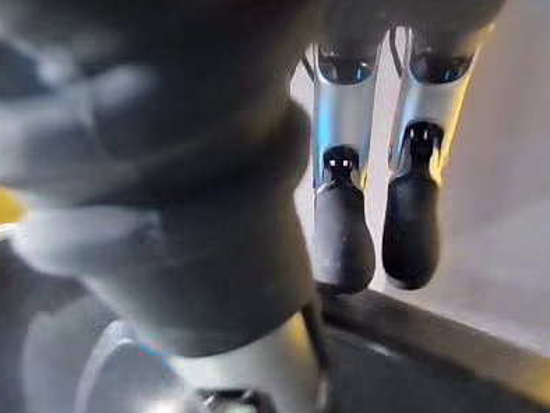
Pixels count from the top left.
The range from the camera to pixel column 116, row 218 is 6.4 cm.
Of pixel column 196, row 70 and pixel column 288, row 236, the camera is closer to pixel column 196, row 70.
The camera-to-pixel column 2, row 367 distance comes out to 22.4 cm.
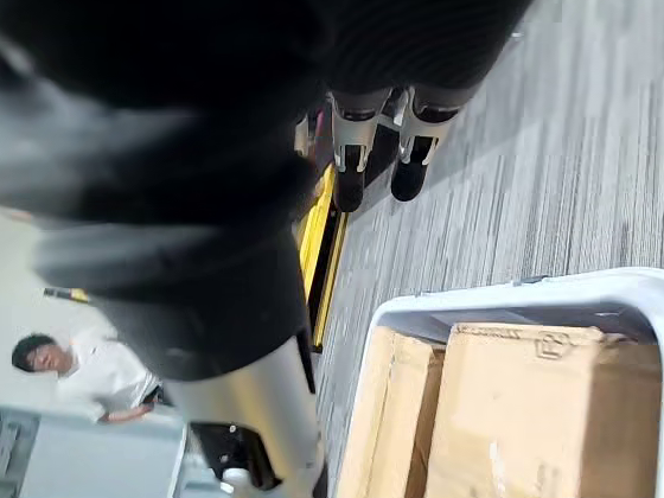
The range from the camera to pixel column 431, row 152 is 15.1 cm.
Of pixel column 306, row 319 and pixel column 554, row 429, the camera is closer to pixel column 306, row 319.
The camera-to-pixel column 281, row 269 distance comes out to 7.0 cm.
